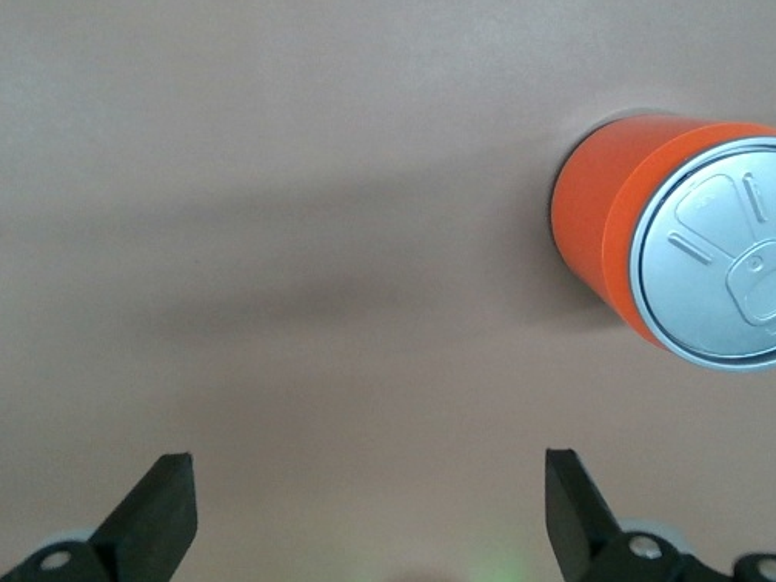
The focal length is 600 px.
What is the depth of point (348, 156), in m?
0.590
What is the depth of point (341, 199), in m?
0.600
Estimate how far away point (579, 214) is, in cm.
50.1
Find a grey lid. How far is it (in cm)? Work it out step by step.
Position in the image: (750, 262)
Endpoints: (751, 139), (751, 367)
Apparent size = 367 - 139 = 228 px
Actual size ~ 16.0 cm
Distance from the camera = focal length * actual size / apparent size = 600 * 16.0 / 228 = 42.1 cm
